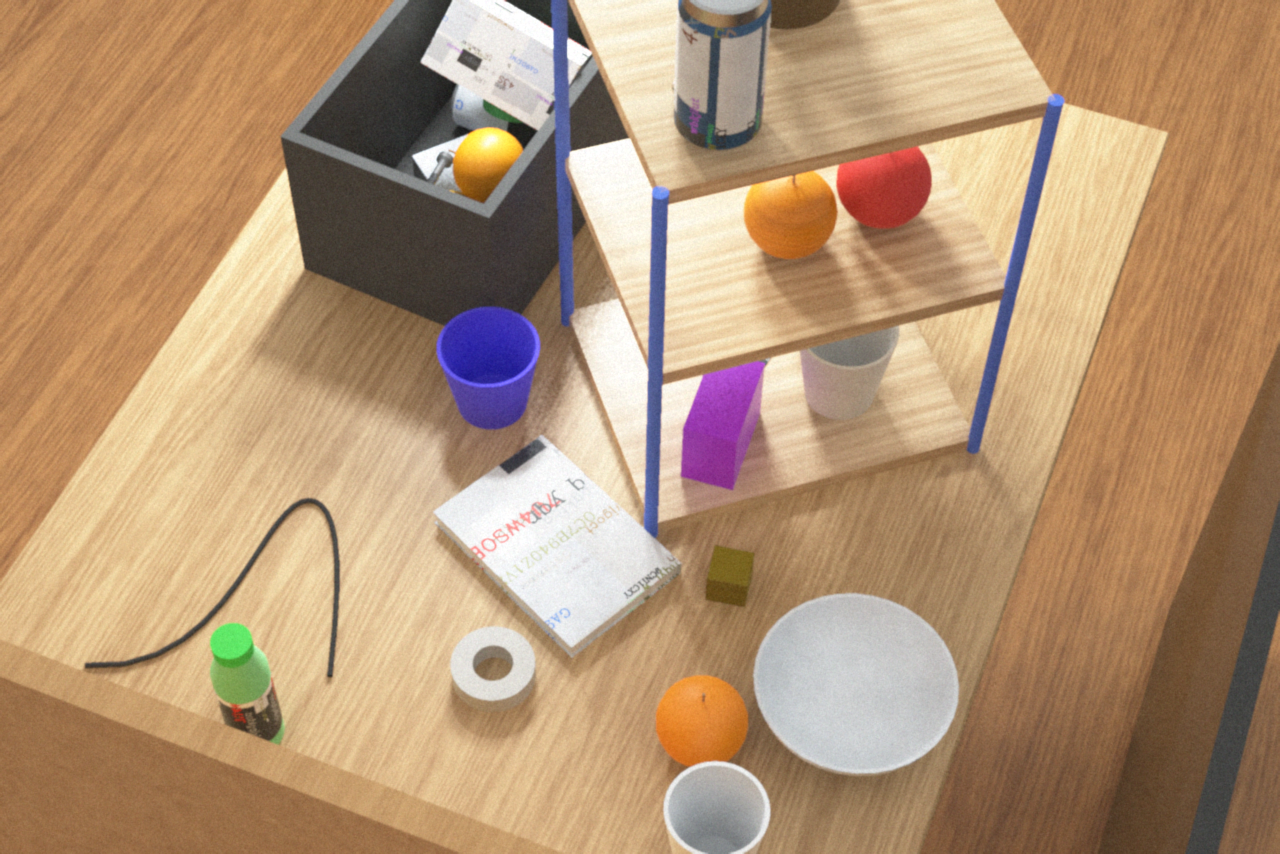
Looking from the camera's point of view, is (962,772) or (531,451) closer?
(531,451)

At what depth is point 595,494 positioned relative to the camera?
5.661ft

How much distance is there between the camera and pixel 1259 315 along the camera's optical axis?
9.471ft

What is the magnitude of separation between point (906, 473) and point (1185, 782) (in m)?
0.351

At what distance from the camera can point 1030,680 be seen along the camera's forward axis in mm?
2542

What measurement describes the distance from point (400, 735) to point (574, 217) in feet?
1.727

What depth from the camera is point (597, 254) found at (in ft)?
6.241

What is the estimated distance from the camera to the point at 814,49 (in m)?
1.473

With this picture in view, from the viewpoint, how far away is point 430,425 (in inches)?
70.31

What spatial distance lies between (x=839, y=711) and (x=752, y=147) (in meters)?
0.466

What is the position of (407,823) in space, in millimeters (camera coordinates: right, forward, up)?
(-121, 1087, -206)

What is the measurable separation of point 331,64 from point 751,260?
1.688m

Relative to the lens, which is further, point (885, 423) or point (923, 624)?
point (885, 423)

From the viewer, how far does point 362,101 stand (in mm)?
1842

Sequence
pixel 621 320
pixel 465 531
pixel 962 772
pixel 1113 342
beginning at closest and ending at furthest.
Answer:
pixel 465 531 → pixel 621 320 → pixel 962 772 → pixel 1113 342

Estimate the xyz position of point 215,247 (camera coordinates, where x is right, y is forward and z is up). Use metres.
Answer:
(-0.597, 2.939, 0.252)

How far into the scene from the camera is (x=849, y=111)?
56.58 inches

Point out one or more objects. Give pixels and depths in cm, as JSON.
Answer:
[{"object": "cup", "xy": [489, 360], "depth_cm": 180.3}, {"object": "block", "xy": [722, 424], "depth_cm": 168.8}]
